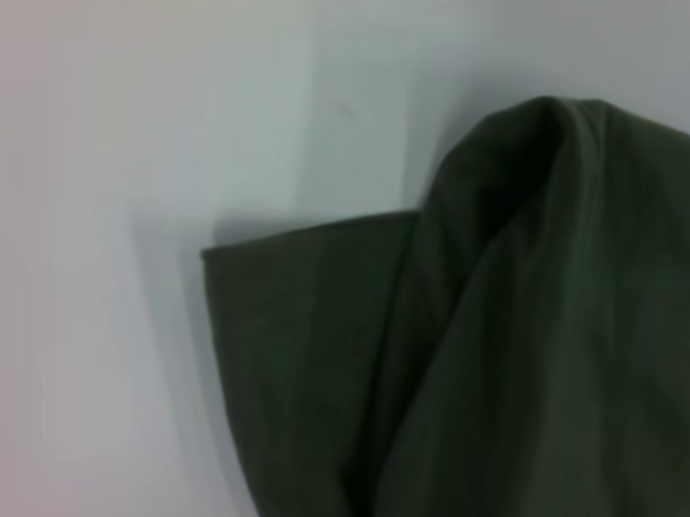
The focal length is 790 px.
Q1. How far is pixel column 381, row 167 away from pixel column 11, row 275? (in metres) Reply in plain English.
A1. The 3D distance between pixel column 381, row 167 and pixel column 11, row 275 comes to 0.091 m.

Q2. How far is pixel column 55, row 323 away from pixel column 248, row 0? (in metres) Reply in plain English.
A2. The 3D distance between pixel column 55, row 323 and pixel column 248, row 0 comes to 0.087 m.

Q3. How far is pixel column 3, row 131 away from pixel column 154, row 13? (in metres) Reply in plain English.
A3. The 3D distance between pixel column 3, row 131 and pixel column 154, row 13 comes to 0.043 m.

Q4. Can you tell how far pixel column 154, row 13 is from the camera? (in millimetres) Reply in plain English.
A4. The distance from the camera to pixel column 154, row 13 is 177 mm.

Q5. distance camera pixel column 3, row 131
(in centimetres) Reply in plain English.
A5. Pixel column 3, row 131 sits 16.1 cm from the camera.

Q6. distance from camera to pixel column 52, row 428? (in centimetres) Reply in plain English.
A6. The estimated depth of pixel column 52, row 428 from the camera is 16.0 cm.

